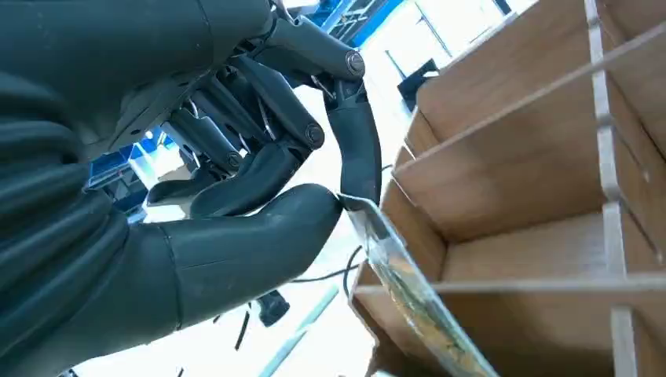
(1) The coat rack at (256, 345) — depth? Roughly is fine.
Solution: Not visible.
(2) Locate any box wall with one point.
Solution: (503, 173)
